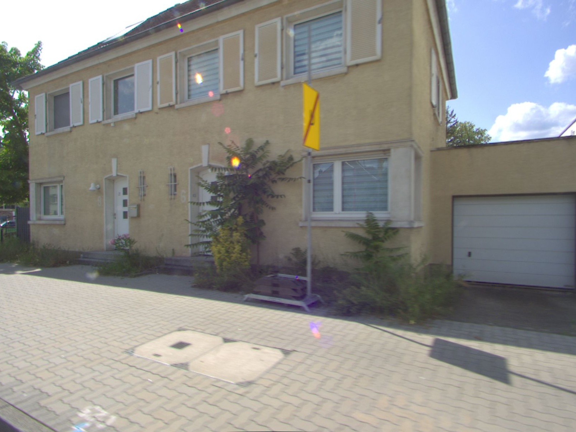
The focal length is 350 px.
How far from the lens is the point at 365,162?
284 inches

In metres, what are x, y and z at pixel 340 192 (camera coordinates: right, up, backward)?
(1.09, 0.46, -7.41)

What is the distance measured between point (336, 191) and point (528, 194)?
4.61 metres

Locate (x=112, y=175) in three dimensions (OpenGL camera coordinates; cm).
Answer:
(-533, 117, -1049)

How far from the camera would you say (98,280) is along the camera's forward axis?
7.45m

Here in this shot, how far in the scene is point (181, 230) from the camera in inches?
359

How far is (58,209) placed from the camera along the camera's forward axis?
12.0 metres

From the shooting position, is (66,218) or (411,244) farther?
(66,218)

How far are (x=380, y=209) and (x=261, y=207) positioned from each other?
2.56 metres

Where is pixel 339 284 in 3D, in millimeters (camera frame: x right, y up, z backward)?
(944, -1203, -6524)

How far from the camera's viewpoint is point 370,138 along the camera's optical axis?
270 inches

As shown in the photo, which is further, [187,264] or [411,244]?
[187,264]

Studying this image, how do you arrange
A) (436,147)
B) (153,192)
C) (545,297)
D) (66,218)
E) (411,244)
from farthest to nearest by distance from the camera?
(66,218), (436,147), (153,192), (545,297), (411,244)

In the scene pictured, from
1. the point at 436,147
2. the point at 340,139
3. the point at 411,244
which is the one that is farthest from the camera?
the point at 436,147

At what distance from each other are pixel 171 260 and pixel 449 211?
702 cm

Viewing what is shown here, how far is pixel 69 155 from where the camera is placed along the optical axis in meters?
11.3

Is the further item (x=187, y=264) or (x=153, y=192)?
(x=153, y=192)

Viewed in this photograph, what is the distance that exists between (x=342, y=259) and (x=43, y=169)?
11.2 metres

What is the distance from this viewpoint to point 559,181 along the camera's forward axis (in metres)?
8.08

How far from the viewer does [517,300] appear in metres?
7.23

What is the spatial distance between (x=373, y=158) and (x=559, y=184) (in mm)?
4413

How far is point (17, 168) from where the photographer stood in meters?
14.8

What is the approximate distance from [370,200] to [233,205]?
287cm
